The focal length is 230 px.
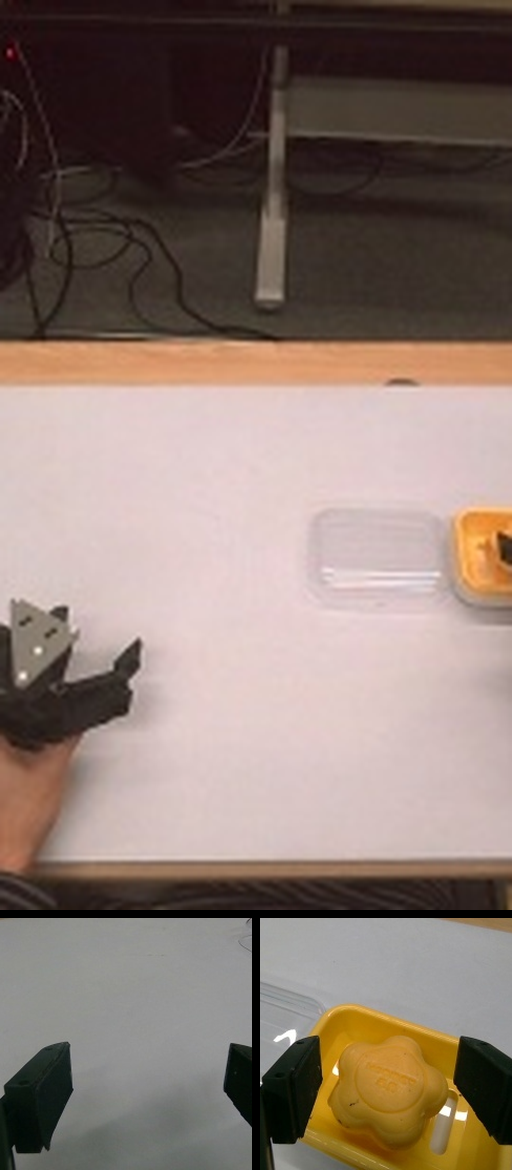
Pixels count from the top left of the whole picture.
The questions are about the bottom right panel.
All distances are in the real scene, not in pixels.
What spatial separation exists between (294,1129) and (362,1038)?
106 mm

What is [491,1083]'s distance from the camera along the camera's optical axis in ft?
0.263

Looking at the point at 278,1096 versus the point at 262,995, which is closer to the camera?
the point at 278,1096

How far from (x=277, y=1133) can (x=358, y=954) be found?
0.701 ft

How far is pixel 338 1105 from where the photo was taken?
0.375 feet

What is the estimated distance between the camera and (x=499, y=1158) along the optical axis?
114 millimetres

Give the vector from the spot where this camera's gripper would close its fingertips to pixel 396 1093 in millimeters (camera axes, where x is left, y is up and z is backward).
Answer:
(-5, -19, -4)

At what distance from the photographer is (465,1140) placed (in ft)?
0.466

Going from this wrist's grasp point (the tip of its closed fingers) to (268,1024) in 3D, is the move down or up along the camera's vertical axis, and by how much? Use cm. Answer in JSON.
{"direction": "up", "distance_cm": 2.3}

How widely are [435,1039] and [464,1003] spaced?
82mm

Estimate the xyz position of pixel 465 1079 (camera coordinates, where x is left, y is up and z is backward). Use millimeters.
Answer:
(-32, -14, -96)

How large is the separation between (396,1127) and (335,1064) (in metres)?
0.072

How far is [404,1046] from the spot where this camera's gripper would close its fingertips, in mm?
22

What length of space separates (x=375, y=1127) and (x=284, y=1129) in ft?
0.172

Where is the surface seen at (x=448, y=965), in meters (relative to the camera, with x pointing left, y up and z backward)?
(-0.063, 0.080, -0.238)

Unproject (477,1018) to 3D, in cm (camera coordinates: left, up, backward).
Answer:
(-7.9, 2.2, -20.5)

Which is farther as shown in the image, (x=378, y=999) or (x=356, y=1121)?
(x=378, y=999)

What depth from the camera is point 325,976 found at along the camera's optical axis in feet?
0.729

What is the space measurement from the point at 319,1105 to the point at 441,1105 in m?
0.076

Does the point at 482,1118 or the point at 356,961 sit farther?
the point at 356,961

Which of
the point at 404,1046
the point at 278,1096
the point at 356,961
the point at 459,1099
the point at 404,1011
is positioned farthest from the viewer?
the point at 356,961

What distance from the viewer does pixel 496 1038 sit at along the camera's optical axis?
19.4 cm

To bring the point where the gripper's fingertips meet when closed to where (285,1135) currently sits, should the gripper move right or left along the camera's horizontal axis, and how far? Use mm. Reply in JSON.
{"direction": "left", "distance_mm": 31}

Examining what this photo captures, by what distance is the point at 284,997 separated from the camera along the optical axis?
0.205 meters

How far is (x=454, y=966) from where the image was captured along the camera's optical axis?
23.8 centimetres

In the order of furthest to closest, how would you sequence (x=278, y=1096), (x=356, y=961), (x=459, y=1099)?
1. (x=356, y=961)
2. (x=459, y=1099)
3. (x=278, y=1096)

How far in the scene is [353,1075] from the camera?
0.121m
